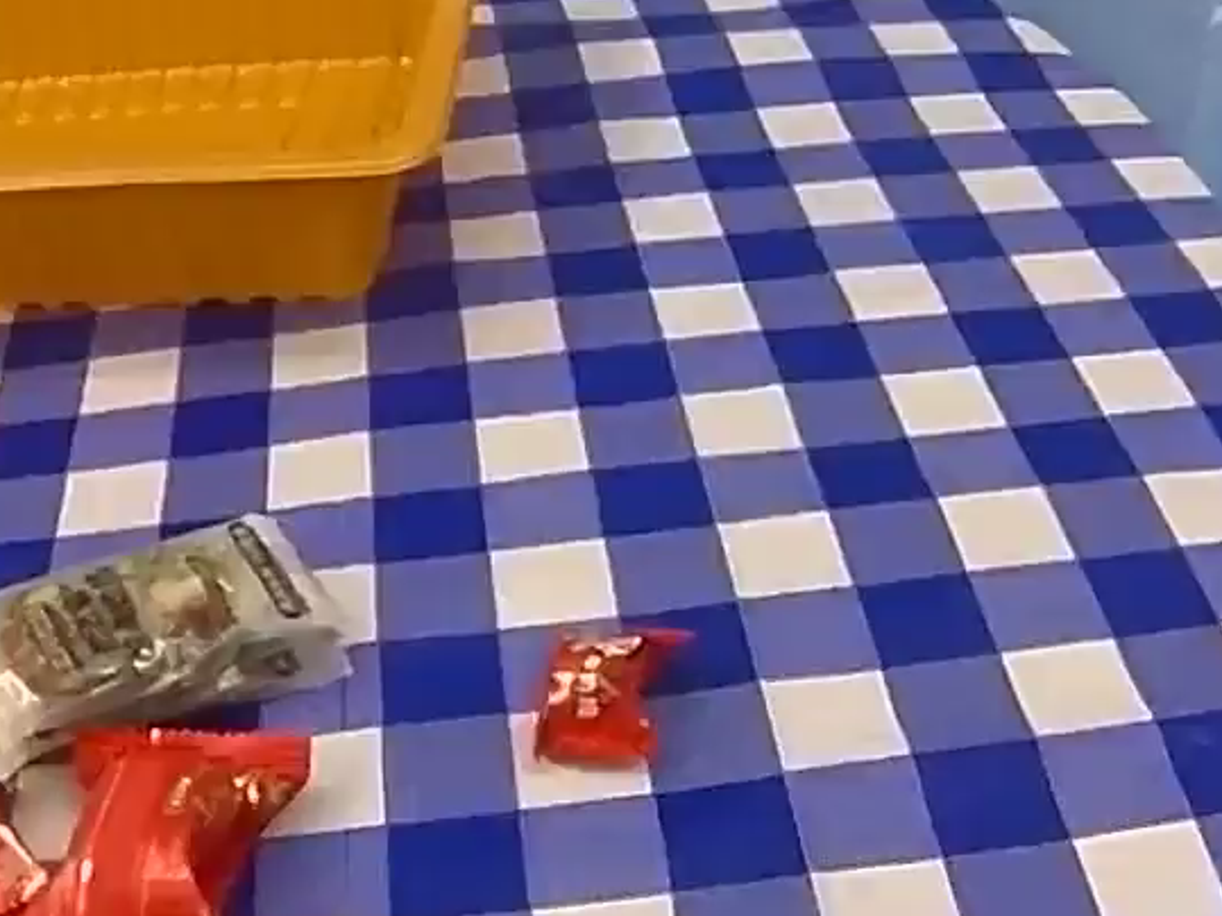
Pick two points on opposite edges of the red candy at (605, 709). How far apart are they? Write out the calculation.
Real size ≈ 2.9 cm
Edges: (593, 765), (622, 630)
Apparent size = √((622 − 593)² + (765 − 630)²) = 138 px
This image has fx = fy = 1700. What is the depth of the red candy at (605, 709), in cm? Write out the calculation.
Depth = focal length × real size / apparent size = 1700 × 2.9 / 138 = 35.7 cm
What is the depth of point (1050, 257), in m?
0.485
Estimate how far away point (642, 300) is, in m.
0.489
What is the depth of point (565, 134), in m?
0.565
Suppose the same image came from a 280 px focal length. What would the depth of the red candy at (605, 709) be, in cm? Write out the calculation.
Depth = focal length × real size / apparent size = 280 × 2.9 / 138 = 5.9 cm
